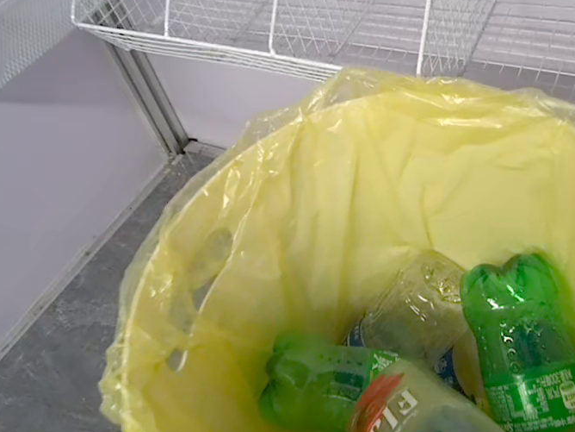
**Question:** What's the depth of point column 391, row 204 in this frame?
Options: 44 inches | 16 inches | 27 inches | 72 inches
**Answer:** 16 inches

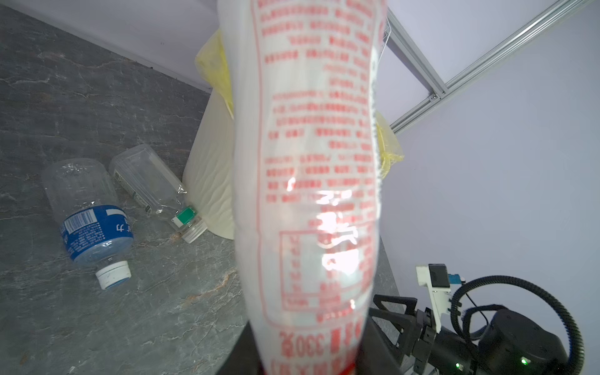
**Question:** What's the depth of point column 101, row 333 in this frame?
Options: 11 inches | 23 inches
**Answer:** 11 inches

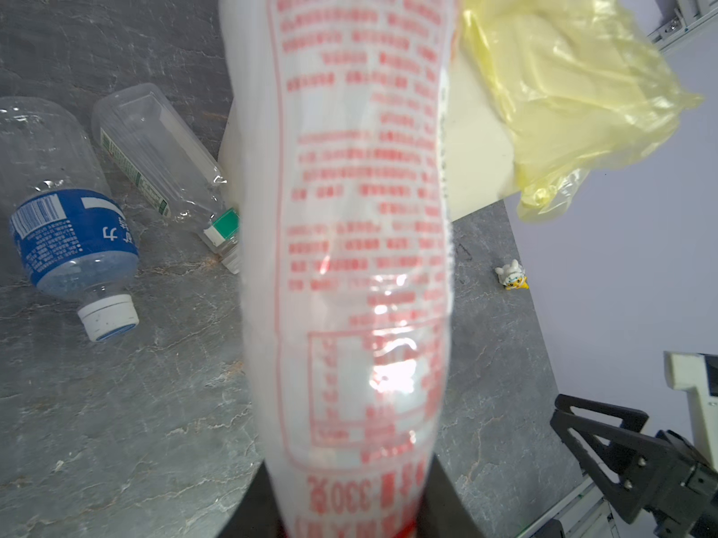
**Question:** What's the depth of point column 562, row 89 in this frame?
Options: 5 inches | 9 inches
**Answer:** 5 inches

